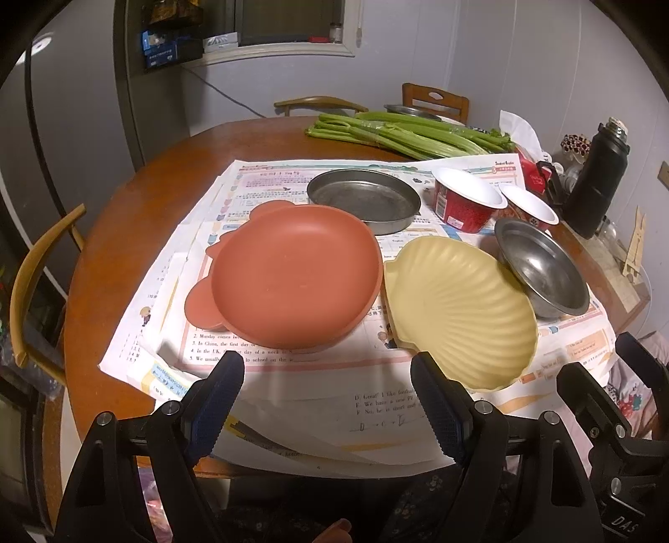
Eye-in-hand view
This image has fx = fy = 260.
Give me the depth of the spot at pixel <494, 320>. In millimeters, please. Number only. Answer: 197
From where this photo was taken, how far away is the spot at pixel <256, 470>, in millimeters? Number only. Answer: 120
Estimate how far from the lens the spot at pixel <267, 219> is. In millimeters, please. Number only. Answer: 240
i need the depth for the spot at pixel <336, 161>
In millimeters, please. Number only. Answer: 407
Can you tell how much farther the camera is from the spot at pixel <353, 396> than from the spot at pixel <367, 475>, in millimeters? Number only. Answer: 47
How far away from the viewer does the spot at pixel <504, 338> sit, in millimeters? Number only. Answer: 182
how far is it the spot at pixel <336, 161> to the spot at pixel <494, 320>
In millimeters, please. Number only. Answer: 350
